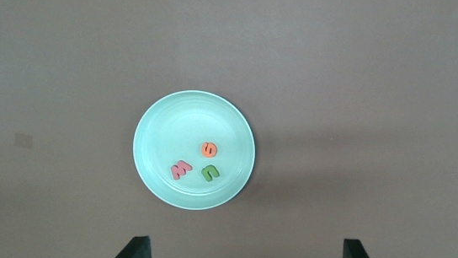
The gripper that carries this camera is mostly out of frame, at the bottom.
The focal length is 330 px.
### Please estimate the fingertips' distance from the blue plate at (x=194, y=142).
Looks like 40.5 centimetres.

